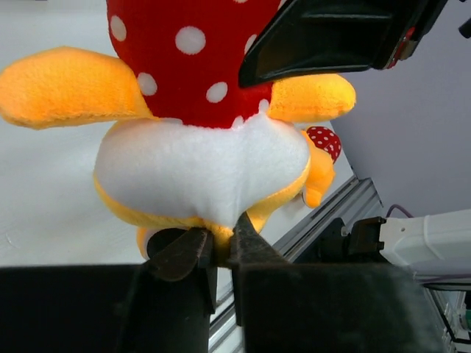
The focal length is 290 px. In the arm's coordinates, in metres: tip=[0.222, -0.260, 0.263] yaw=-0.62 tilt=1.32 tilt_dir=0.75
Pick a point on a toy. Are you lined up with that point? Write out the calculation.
Toy: pixel (200, 151)
Spot straight below the gripper: (226, 211)
Offset right in the image ≈ -0.038 m
Offset up in the image ≈ 0.008 m
Image right, in the arm's axes = (cos(yaw), sin(yaw)) = (cos(-0.62), sin(-0.62)) = (0.814, -0.581)
Image up, in the arm's axes = (-sin(yaw), cos(yaw)) = (0.581, 0.814)
Move = offset right × image right + offset up × image up = -0.038 × (0.814, -0.581) + 0.008 × (0.581, 0.814) = (-0.026, 0.029) m
Target = tip + move = (0.222, -0.260) + (-0.026, 0.029) = (0.196, -0.231) m
Distance to move = √((-0.026)² + 0.029²) = 0.039 m
Lined up (within 0.02 m)? 0.039 ≥ 0.02, so no
